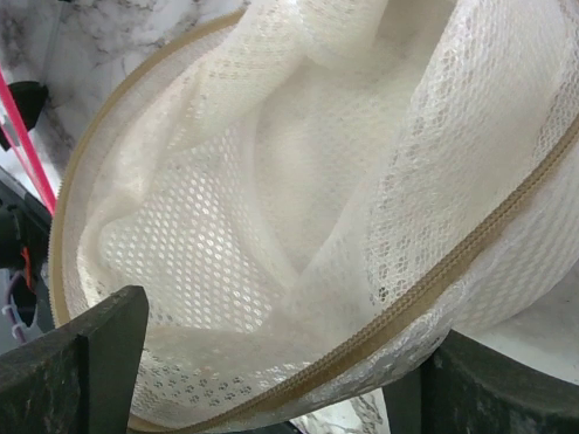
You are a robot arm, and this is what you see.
The camera is separated from the point at 342,8 by 14 cm.
The direct distance between the point at 74,350 and the point at 186,0 works out to 26 cm.
From where the picture was taken, the point at 91,73 is about 40 cm away.
The point at 186,0 lies at roughly 31 cm from the camera.
The straight-line distance between the point at 91,73 and the point at 342,8 is 31 cm.
